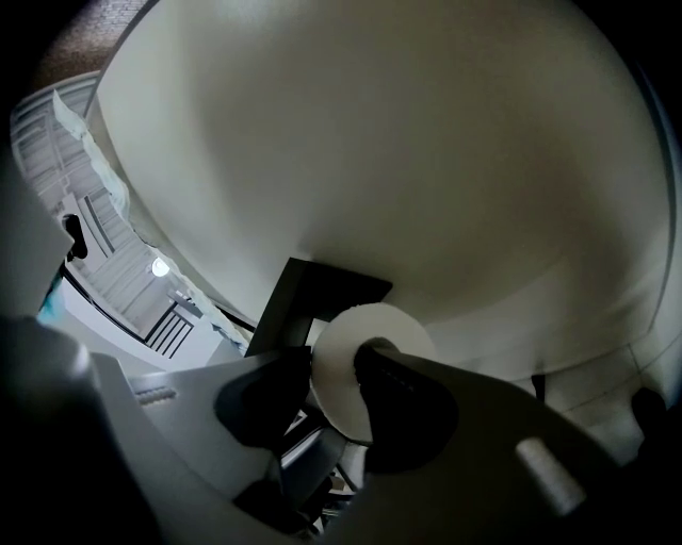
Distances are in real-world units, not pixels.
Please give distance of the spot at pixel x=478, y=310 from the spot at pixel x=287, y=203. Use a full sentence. A string stretched from the spot at pixel x=478, y=310 to the spot at pixel x=287, y=203 would measure 18.2 centimeters.
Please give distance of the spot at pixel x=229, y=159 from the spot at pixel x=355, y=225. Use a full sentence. A string stretched from the spot at pixel x=229, y=159 to the spot at pixel x=355, y=225 would measure 9.3 centimeters.
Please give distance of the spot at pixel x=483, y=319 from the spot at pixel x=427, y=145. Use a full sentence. A string stretched from the spot at pixel x=483, y=319 to the spot at pixel x=427, y=145 would measure 16.9 centimeters.
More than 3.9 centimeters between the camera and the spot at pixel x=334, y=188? Yes.
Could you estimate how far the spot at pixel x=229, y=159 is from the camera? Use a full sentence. The camera is separated from the spot at pixel x=229, y=159 by 8.0 centimeters.
